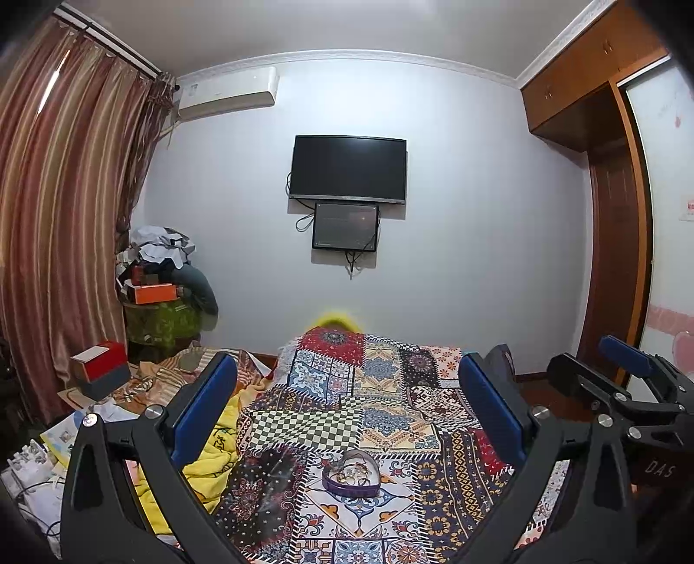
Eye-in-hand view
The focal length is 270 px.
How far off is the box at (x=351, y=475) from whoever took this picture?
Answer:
about 36.6 centimeters
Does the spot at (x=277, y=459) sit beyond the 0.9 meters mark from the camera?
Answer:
no
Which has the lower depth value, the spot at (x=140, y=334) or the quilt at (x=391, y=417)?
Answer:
the quilt at (x=391, y=417)
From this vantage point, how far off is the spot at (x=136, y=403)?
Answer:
about 61.2 centimeters
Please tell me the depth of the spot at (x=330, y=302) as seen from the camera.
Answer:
about 173.6 centimeters
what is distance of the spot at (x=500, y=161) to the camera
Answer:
about 157.2 centimeters
